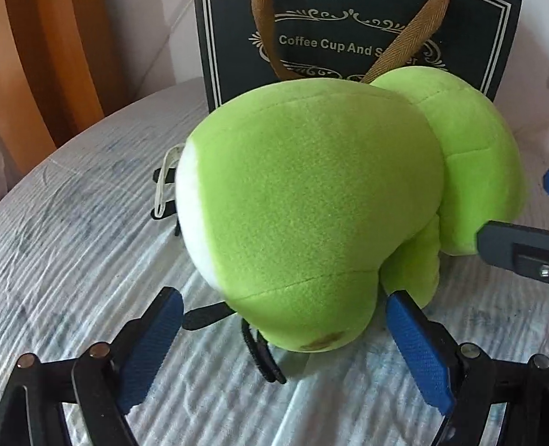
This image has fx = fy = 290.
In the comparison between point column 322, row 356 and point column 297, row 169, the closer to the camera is point column 297, row 169.
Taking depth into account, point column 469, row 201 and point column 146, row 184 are 234 millimeters apart.
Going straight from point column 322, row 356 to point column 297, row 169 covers 100 millimeters.
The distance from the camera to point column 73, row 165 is 253 millimeters.
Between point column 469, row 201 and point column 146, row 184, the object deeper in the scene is point column 146, row 184.
